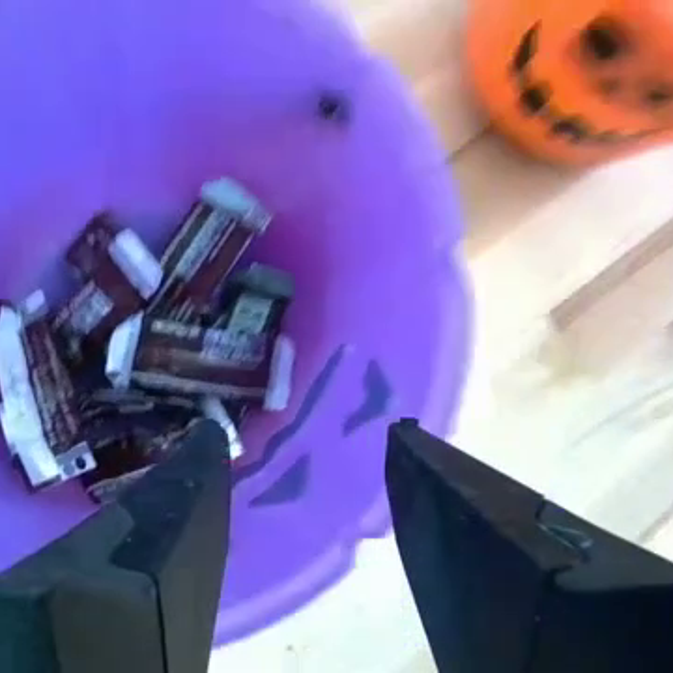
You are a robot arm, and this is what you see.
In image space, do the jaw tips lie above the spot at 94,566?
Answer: yes
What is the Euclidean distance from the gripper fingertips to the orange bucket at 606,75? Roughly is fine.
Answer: 20 cm
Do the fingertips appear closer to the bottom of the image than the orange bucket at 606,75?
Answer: yes
